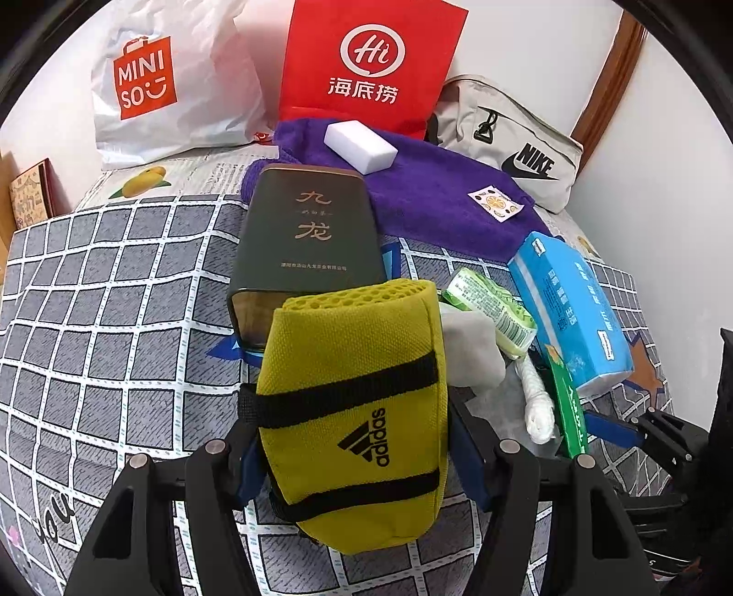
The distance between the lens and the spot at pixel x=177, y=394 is one hundred thirty millimetres.
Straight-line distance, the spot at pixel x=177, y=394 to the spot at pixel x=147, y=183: two hundred sixty-eight millimetres.
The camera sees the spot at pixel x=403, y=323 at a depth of eighty-three millimetres.
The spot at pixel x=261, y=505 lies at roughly one hundred eight millimetres from the camera.
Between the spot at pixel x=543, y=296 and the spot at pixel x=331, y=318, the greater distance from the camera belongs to the spot at pixel x=543, y=296.
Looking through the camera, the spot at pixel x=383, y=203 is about two hundred twenty millimetres away.
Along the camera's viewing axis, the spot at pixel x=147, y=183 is two hundred twenty-nine millimetres out.
